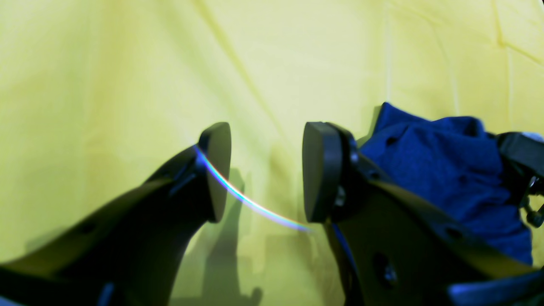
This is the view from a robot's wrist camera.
- deeper of pixel (526, 95) and pixel (253, 106): pixel (526, 95)
- depth of pixel (287, 29): 0.220 m
- distance from camera to pixel (536, 61): 0.364 m
- pixel (12, 253) distance from lens: 0.139 m
- depth order pixel (495, 165) vs pixel (207, 112) - farther: pixel (495, 165)
